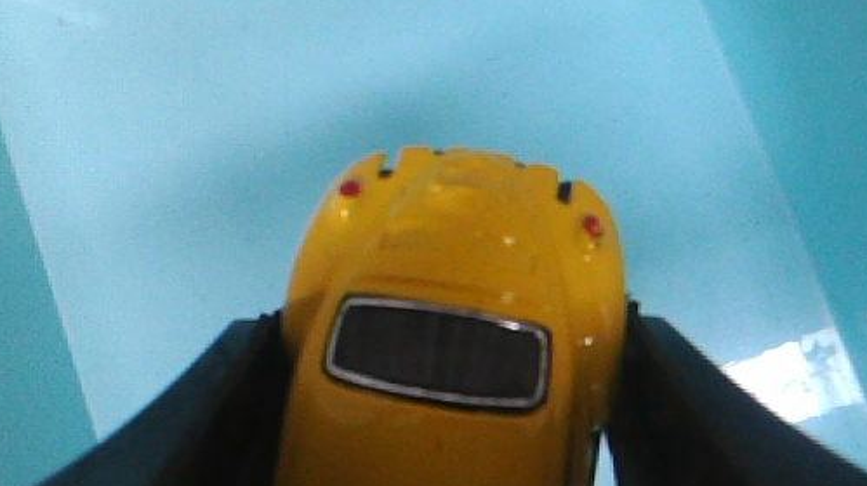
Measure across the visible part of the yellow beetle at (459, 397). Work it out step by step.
Actual size ≈ 4.0 cm
Endpoints: (293, 386), (606, 408)
Size in the image = sqrt((606 - 293)^2 + (408 - 386)^2) = 314 px
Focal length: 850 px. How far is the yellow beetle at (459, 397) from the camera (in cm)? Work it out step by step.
Distance = focal length * actual size / size in the image = 850 * 4.0 / 314 = 10.8 cm
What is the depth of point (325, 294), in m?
0.110
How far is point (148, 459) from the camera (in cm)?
8.1
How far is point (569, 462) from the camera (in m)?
0.103
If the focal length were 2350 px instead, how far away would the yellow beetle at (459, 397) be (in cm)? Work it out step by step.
Distance = focal length * actual size / size in the image = 2350 * 4.0 / 314 = 29.9 cm
